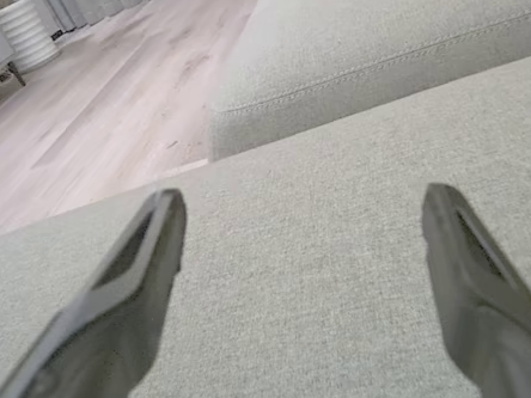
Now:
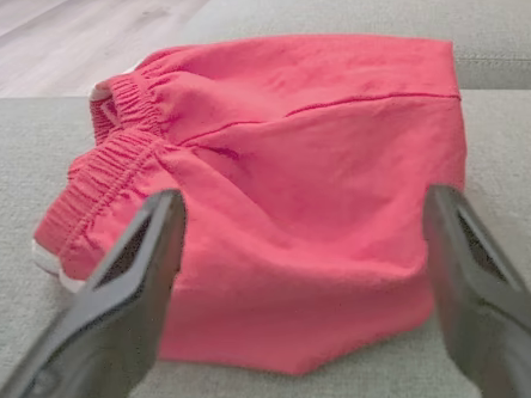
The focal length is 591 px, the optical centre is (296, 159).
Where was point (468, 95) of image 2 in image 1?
[528, 66]
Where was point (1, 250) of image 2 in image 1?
out of view
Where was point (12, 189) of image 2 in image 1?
hidden
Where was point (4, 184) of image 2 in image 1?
hidden
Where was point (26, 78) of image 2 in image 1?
[99, 161]
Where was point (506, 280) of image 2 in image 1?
on the gripper
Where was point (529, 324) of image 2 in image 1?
on the gripper
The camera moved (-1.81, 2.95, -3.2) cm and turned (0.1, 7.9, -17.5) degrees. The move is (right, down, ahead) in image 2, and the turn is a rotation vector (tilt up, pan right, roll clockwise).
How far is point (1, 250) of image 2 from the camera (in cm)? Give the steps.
Same point in image 1: out of view, so can't triangulate
Estimated depth ≈ 28.2 cm
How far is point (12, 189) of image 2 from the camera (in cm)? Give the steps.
Same point in image 1: hidden, so can't triangulate
Estimated depth ≈ 33.4 cm
